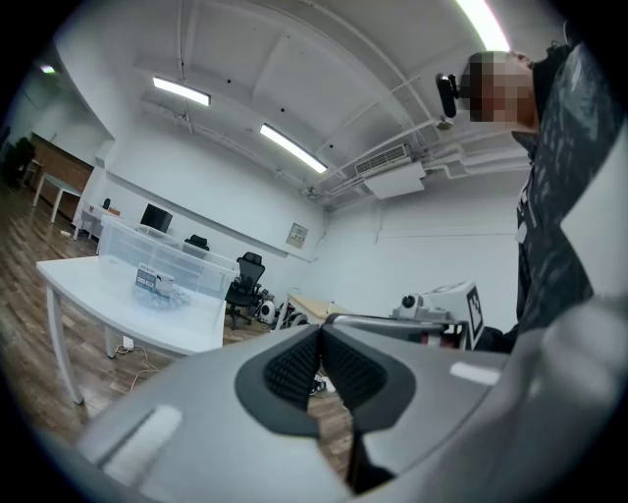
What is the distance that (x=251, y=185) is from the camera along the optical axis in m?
3.022

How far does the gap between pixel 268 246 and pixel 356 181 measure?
2.384 metres

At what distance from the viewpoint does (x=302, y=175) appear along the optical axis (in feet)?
10.341

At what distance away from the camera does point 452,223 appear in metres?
1.577

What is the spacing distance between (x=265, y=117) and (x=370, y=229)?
2.712 m

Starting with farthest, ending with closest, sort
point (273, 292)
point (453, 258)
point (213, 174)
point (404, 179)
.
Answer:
point (273, 292)
point (213, 174)
point (404, 179)
point (453, 258)

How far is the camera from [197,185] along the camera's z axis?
95.20 inches

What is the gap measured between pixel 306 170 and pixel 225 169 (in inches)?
71.24

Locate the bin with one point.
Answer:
(162,276)

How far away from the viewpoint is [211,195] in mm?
2593

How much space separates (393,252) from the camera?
219.8 cm

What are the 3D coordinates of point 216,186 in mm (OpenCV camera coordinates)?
(-2106, -1356, 2625)

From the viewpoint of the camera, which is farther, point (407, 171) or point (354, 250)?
point (354, 250)

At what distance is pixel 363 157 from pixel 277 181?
2.063m

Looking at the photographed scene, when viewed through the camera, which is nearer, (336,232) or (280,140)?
(280,140)

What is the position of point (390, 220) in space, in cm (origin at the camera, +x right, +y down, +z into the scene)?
(131.9, -53.9, 247.2)

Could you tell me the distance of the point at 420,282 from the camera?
5.624 ft

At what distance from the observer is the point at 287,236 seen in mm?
3556
